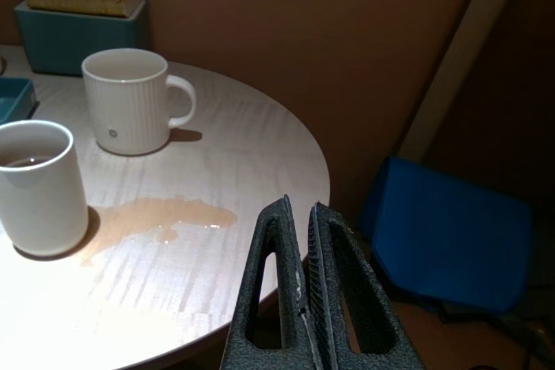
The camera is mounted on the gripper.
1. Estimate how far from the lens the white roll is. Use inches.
no white roll visible
2. Give the pixel coordinates of the tea puddle.
(x=158, y=216)
3. Give a pixel on a slimmer smooth white cup, and its distance along the optical axis in inches.
(x=32, y=189), 13.3 inches
